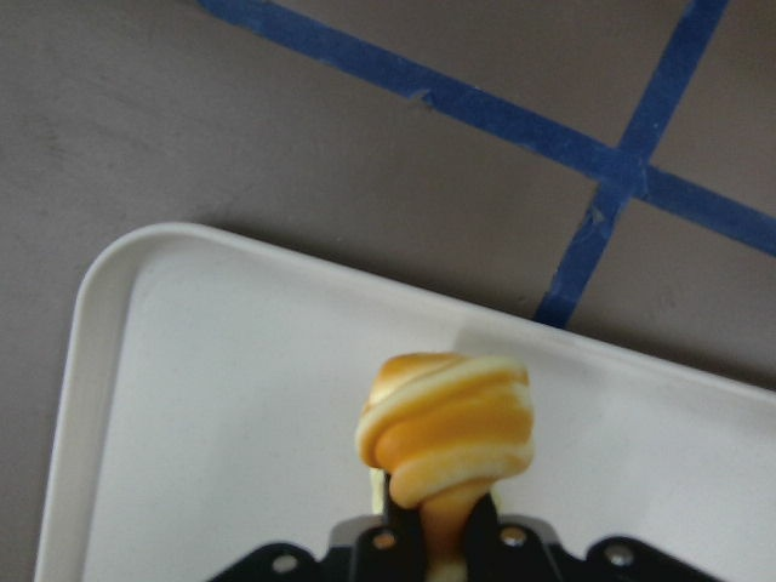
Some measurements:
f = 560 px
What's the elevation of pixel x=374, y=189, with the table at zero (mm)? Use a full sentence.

Pixel x=374, y=189 is 0 mm above the table.

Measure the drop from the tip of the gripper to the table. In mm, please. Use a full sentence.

To bring its tips level with the table, the hand must descend 23 mm.

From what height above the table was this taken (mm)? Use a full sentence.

The camera is 169 mm above the table.

